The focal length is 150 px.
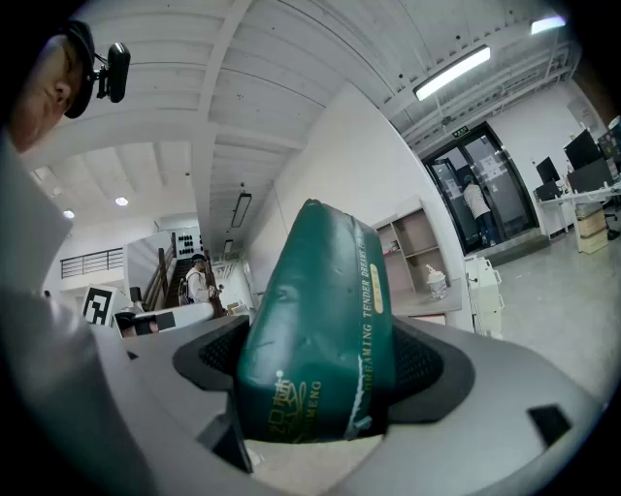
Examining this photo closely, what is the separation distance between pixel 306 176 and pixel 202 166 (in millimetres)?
1340

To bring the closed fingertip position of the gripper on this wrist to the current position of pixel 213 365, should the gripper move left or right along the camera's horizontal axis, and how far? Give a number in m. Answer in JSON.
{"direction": "left", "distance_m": 0.041}

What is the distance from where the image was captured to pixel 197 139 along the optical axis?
107.8 centimetres

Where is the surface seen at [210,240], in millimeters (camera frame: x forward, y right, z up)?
(3569, -2797, 120)

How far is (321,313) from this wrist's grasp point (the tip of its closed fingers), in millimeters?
42

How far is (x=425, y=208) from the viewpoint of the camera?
78.5 cm

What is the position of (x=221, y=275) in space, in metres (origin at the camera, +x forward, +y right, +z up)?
(5.257, -3.587, -1.223)

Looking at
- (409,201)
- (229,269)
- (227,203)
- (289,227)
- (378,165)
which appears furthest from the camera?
(229,269)

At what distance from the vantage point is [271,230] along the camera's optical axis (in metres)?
2.86

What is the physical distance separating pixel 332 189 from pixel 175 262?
6.23 m

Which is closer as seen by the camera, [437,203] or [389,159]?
[437,203]

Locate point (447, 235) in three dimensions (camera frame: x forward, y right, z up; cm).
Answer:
(76.8, 90.7, 6.1)

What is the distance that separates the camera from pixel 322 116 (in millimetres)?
1445

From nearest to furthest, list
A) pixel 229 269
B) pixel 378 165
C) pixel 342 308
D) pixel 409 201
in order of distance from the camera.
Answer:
pixel 342 308, pixel 409 201, pixel 378 165, pixel 229 269

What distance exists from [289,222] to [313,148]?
3.694 ft

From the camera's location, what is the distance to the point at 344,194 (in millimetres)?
1413

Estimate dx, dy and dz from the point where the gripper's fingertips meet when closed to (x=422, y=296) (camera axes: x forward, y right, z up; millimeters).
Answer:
(668, 714, -278)

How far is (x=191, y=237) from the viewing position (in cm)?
578.9

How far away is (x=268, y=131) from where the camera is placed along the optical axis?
1.43 m

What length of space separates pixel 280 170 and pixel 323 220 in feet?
8.49

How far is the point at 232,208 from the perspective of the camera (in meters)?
2.87

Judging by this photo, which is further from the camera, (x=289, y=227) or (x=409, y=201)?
(x=289, y=227)

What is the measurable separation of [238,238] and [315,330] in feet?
15.92

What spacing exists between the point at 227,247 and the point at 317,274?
4.68 metres

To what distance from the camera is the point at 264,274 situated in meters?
3.51

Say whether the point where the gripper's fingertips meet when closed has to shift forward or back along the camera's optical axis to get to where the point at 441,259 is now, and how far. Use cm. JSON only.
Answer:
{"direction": "forward", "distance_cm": 71.9}

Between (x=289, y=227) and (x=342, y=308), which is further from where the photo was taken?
(x=289, y=227)
